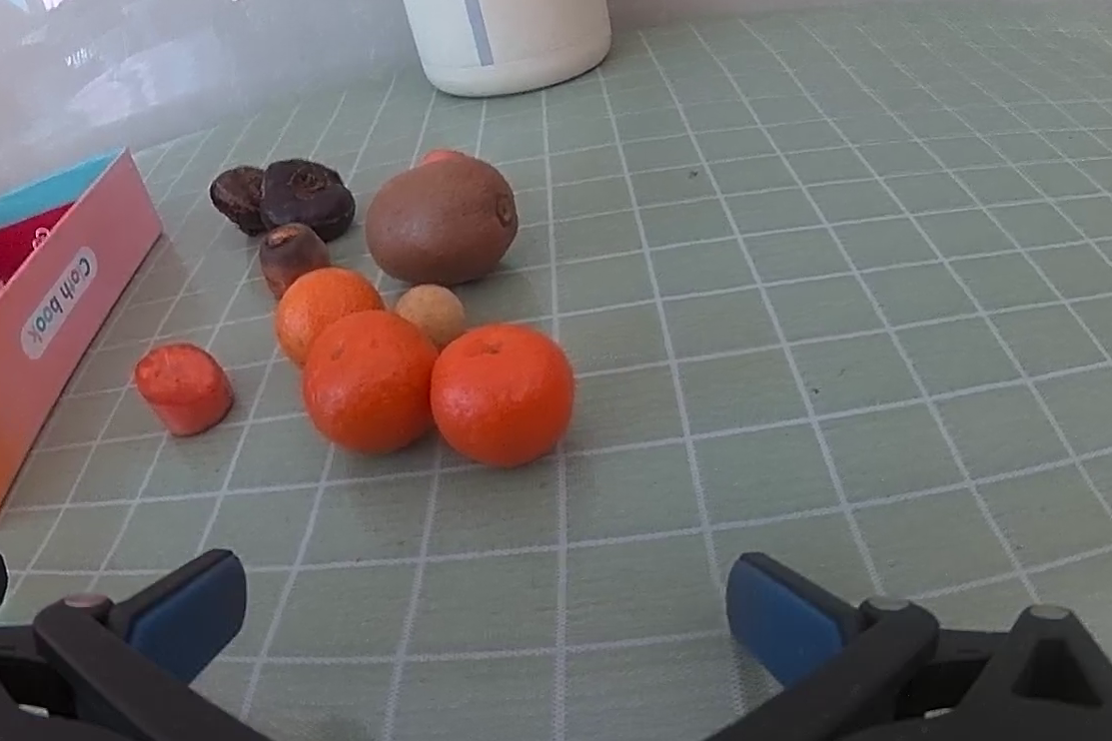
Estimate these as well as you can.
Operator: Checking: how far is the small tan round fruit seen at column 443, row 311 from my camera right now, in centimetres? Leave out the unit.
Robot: 24.8
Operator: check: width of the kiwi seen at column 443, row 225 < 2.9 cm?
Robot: No
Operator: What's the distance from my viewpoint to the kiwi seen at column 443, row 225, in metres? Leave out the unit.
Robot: 0.268
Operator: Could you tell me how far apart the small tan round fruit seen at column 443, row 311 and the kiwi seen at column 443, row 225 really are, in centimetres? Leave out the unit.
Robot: 3.9
